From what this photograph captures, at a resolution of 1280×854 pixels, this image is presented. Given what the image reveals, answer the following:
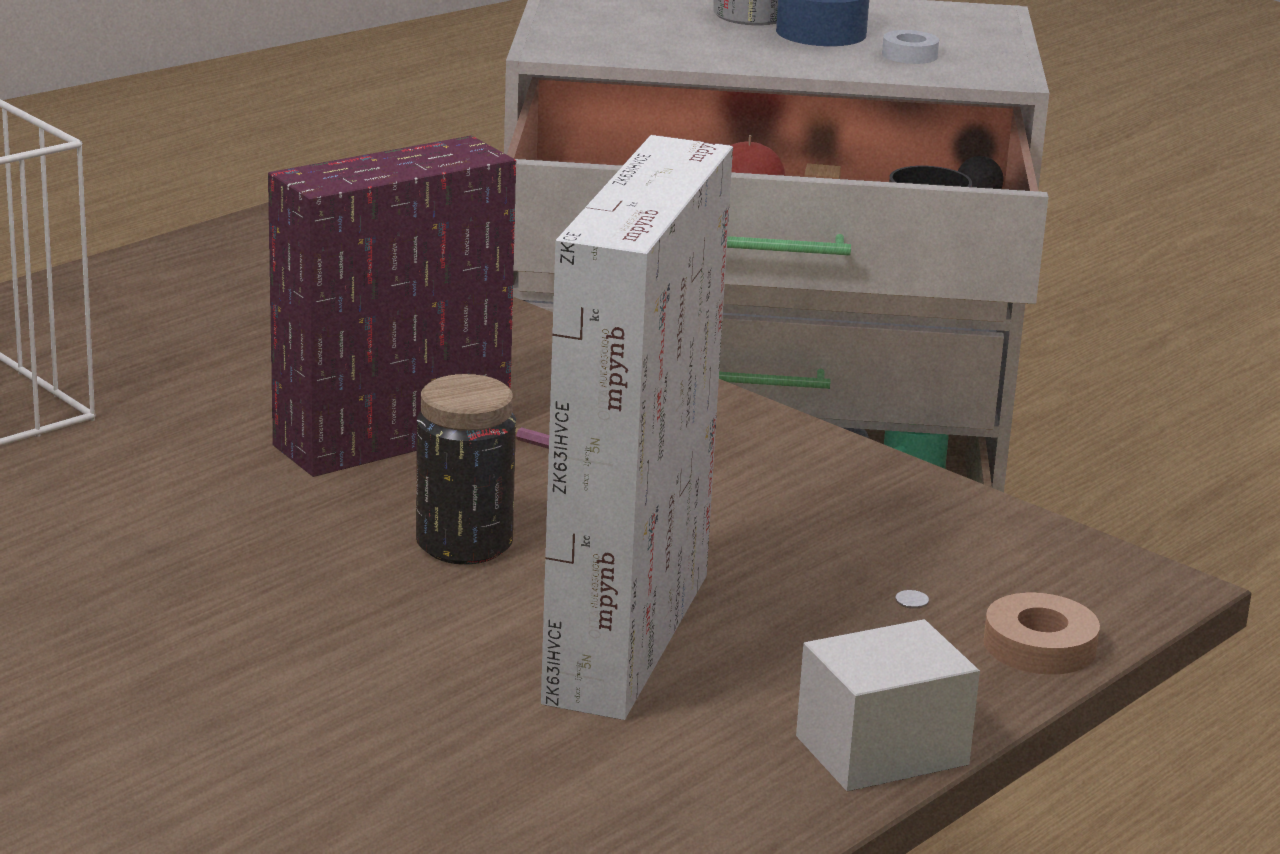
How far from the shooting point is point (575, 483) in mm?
1514

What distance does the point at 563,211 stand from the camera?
2.498m

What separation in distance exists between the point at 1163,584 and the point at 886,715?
0.337 m

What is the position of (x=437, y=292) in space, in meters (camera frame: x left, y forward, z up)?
(0.142, 1.848, 0.094)

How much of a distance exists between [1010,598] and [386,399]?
46.7 cm

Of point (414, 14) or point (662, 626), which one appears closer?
point (662, 626)

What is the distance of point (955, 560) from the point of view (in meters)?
1.774

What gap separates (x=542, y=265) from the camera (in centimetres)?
252.3

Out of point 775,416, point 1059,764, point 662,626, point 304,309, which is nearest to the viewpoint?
point 662,626

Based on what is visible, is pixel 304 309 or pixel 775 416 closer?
pixel 304 309

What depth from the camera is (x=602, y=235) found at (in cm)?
146.3

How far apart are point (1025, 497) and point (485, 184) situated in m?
1.601

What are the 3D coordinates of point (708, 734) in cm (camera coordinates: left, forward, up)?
(-4.1, 156.0, -18.2)

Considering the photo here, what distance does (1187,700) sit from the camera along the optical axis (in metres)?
2.869

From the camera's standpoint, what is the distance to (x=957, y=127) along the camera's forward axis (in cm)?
277.4

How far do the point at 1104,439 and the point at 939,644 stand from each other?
1.982m

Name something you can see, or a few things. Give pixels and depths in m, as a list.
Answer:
- coin [912, 599]: 1.718 m

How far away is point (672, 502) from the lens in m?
1.603
